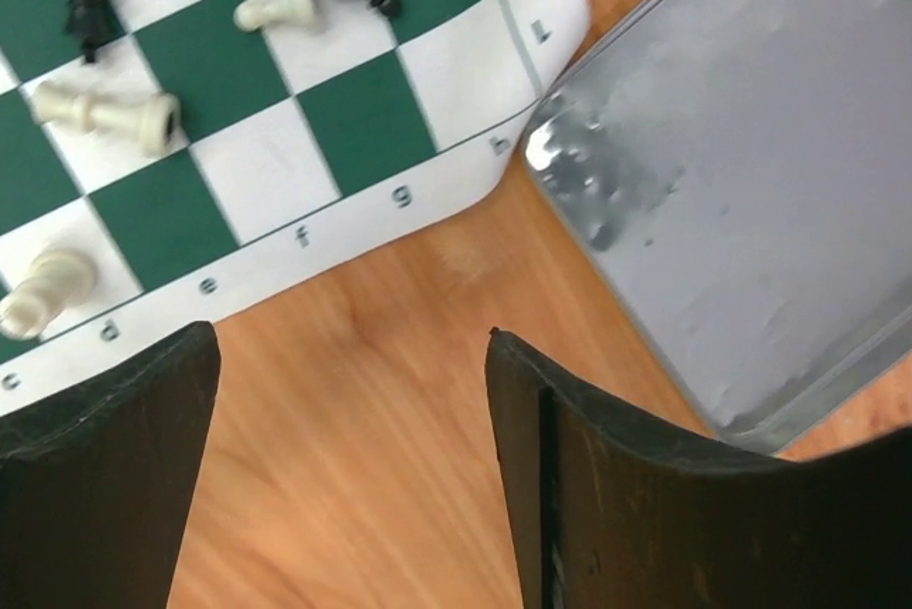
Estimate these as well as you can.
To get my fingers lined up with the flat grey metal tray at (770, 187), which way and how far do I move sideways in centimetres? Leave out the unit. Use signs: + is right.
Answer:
+15.6
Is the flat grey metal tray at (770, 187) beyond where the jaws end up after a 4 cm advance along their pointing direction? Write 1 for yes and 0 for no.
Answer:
1
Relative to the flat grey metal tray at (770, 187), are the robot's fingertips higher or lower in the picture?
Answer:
lower
